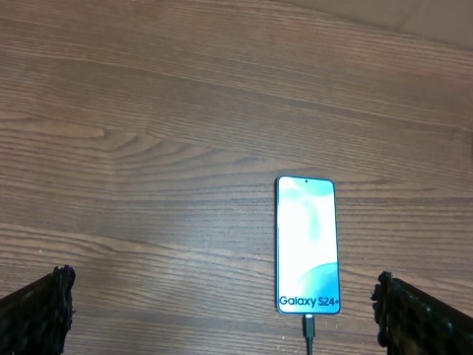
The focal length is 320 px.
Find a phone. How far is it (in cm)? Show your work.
Position in the image: (308, 270)
Opposite edges: (308, 177), (308, 313)
Size in the image = 313 - 177 = 136 px
True size ≈ 15.5 cm
Distance from the camera = focal length × true size / size in the image = 320 × 15.5 / 136 = 36.5 cm
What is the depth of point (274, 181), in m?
0.396
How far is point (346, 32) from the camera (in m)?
0.486
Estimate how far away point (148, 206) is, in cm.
36.1
